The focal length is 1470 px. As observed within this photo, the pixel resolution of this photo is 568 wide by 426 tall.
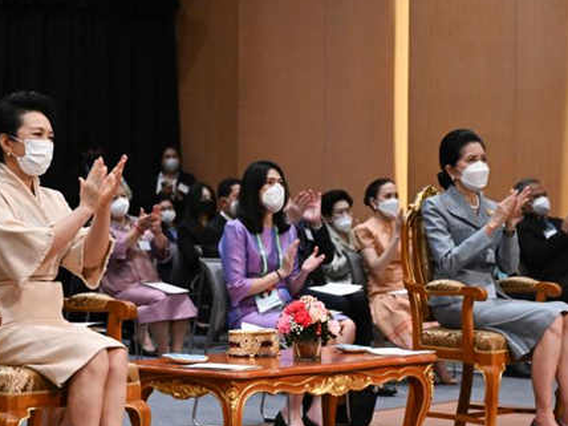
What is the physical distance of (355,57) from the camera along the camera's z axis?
11.1 meters

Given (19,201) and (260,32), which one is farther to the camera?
(260,32)

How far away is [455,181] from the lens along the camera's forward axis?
5967 millimetres

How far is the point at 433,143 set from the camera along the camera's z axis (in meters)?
10.2

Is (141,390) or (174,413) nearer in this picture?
(141,390)

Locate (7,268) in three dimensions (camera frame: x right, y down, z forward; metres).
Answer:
(-0.80, 0.16, 4.23)

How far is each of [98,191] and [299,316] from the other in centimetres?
118

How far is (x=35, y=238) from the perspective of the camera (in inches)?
166

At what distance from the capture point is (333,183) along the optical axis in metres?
11.2

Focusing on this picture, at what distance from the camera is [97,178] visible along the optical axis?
4.18m

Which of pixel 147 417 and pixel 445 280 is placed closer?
pixel 147 417

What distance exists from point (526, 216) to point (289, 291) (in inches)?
123

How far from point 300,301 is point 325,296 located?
2.00m

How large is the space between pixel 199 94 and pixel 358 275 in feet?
15.8

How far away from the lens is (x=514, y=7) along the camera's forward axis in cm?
991

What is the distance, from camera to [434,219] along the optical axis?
591 cm

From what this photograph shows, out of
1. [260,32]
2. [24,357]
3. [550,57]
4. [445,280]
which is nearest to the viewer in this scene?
[24,357]

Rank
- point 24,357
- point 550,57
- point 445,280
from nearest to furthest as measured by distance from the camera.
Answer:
point 24,357, point 445,280, point 550,57

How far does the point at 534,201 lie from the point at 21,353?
17.1ft

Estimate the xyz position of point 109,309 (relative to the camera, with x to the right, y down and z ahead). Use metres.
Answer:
(-0.55, 0.30, 4.59)

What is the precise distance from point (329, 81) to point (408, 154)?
3.33ft

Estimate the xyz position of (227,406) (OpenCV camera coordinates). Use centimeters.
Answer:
(-18, 61, 461)

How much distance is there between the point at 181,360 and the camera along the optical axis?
16.1ft
